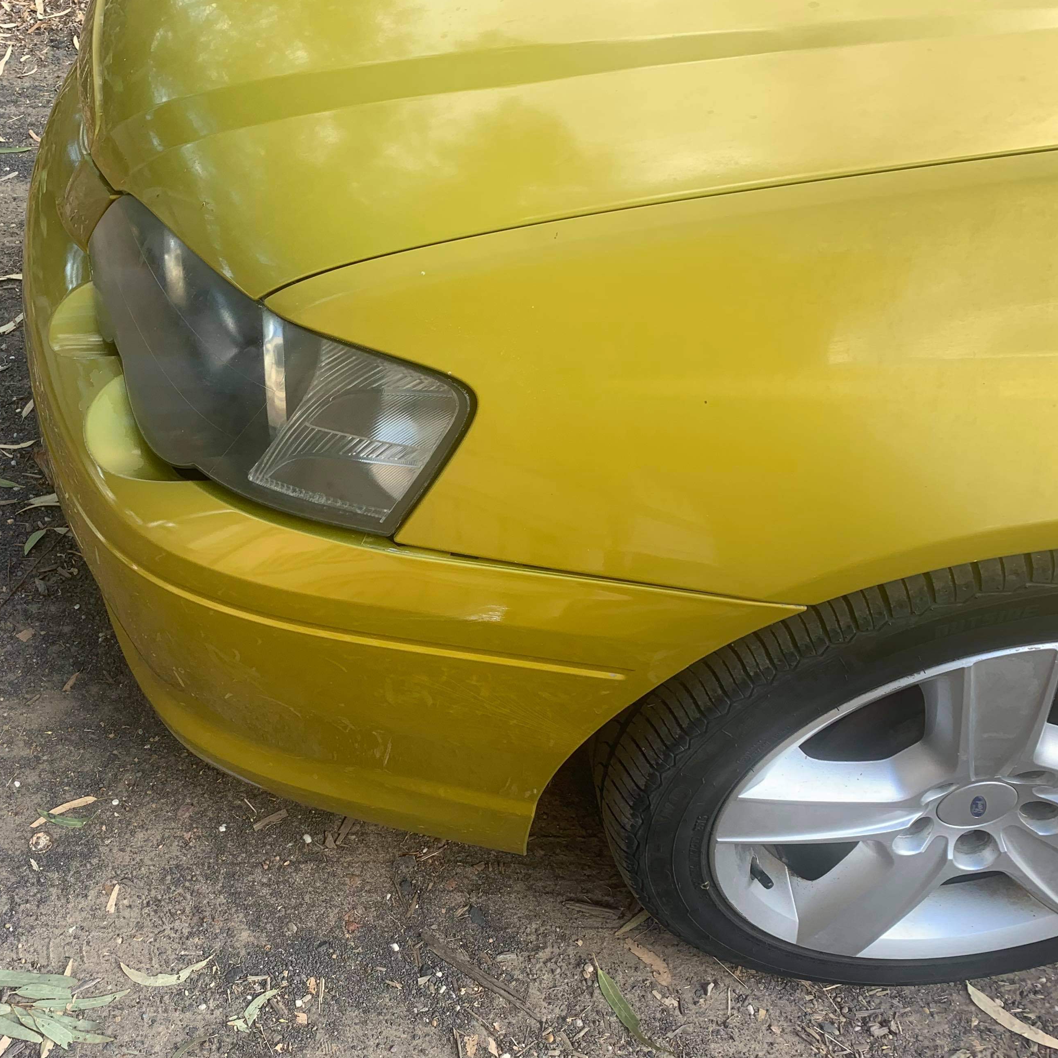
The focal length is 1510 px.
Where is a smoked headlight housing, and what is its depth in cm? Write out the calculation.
Position in the image: (267, 387)
Endpoints: (89, 256), (421, 490)
Span in pixels = √((421 − 89)² + (490 − 256)²) = 406 px
True span ≈ 37.1 cm
Depth = focal length × true span / span in pixels = 1510 × 37.1 / 406 = 138.0 cm
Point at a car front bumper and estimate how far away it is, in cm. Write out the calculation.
Position in the image: (327, 603)
Endpoints: (32, 386), (558, 761)
Span in pixels = √((558 − 32)² + (761 − 386)²) = 646 px
True span ≈ 61.6 cm
Depth = focal length × true span / span in pixels = 1510 × 61.6 / 646 = 144.0 cm
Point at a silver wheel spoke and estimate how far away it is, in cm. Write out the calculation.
Position in the image: (821, 802)
Endpoints: (718, 819), (922, 787)
Span in pixels = √((922 − 718)² + (819 − 787)²) = 206 px
True span ≈ 20.3 cm
Depth = focal length × true span / span in pixels = 1510 × 20.3 / 206 = 148.8 cm
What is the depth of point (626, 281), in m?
1.252
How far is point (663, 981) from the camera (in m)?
1.716
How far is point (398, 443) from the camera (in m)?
1.311
